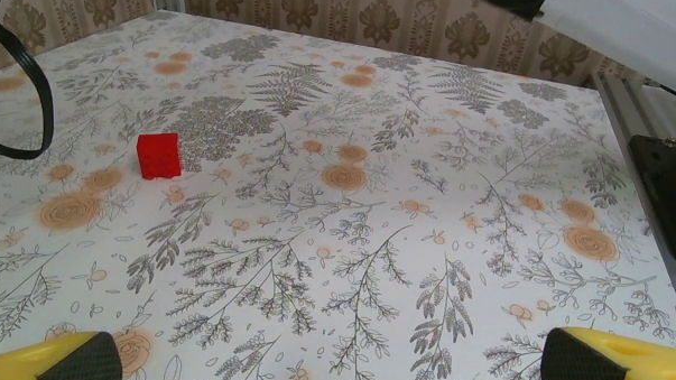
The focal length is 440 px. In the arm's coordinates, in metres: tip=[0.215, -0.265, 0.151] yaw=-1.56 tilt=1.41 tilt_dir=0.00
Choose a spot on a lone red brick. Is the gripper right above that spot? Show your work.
Lone red brick: pixel (159, 155)
Going straight down, the gripper lands: below the image
Gap right in the image ≈ -0.129 m
Gap up in the image ≈ 0.250 m
Image right, in the arm's axes = (cos(yaw), sin(yaw)) = (cos(-1.56), sin(-1.56)) = (0.011, -1.000)
Image up, in the arm's axes = (-sin(yaw), cos(yaw)) = (1.000, 0.011)
Move = gap right · image right + gap up · image up = -0.129 · (0.011, -1.000) + 0.250 · (1.000, 0.011) = (0.249, 0.132) m
Target = tip + move = (0.215, -0.265) + (0.249, 0.132) = (0.464, -0.133) m
Distance to move = √(0.249² + 0.132²) = 0.282 m
Lined up (within 0.02 m)? 0.282 ≥ 0.02, so no
